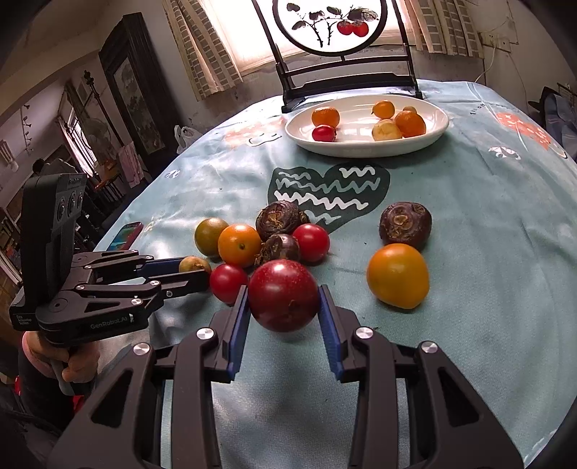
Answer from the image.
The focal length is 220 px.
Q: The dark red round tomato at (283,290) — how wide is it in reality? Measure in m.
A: 0.035
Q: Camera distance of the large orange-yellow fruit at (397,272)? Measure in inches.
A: 4.4
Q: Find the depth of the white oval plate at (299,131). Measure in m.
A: 0.332
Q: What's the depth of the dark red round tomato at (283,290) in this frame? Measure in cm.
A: 10.0
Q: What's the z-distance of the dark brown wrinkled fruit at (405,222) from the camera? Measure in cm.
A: 14.4
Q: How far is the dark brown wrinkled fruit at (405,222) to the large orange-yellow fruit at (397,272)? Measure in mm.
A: 51
